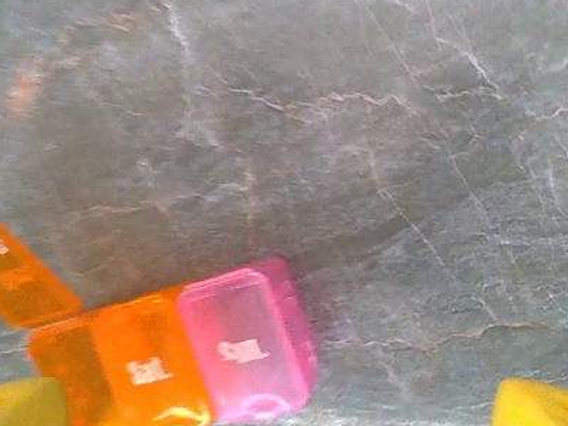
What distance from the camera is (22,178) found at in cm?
19.1

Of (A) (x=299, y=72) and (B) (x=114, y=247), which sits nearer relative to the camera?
(A) (x=299, y=72)

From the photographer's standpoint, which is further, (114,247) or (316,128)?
(114,247)

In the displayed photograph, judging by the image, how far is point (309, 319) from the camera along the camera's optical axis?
16.7cm

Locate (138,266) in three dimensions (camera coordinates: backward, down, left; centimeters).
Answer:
(-18.2, 1.7, 4.7)

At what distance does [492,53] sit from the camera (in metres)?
0.140

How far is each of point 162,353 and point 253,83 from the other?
0.264ft

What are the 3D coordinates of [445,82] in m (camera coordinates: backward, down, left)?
(-0.144, -0.034, -0.042)

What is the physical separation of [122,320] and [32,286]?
1.15 inches

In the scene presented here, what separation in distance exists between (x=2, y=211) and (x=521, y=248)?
16.9 centimetres

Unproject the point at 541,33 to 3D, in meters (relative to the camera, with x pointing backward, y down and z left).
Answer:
(-0.135, -0.044, -0.063)

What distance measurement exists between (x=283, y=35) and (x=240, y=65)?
15mm

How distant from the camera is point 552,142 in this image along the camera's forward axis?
0.139 metres

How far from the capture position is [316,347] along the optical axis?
16.8 cm

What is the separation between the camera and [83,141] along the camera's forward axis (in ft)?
0.594

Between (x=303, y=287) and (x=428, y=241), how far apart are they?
0.127 feet

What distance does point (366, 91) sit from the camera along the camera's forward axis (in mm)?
151

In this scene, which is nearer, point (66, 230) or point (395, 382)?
point (395, 382)

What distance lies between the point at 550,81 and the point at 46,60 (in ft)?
0.494

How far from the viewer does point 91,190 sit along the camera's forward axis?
0.183 m

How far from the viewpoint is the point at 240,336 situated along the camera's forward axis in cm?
14.9
